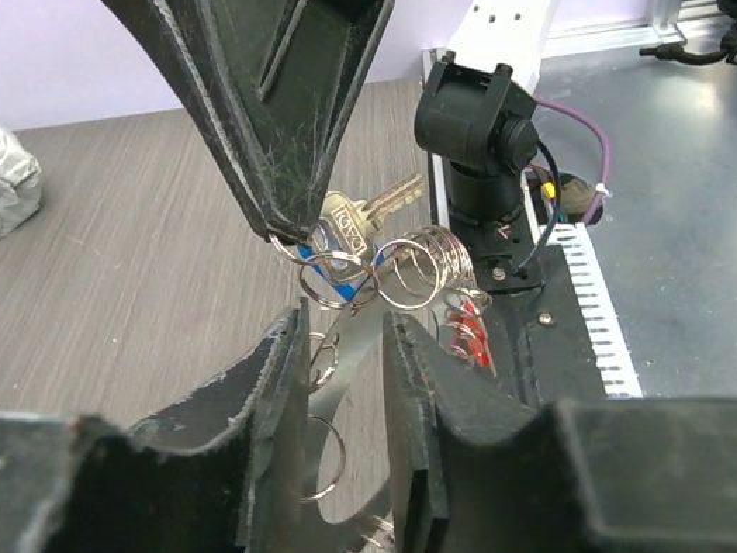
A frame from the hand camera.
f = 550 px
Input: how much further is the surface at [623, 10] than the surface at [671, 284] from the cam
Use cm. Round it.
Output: 23 cm
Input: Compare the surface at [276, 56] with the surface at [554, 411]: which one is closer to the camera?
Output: the surface at [554, 411]
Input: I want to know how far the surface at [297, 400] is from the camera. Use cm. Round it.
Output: 10 cm
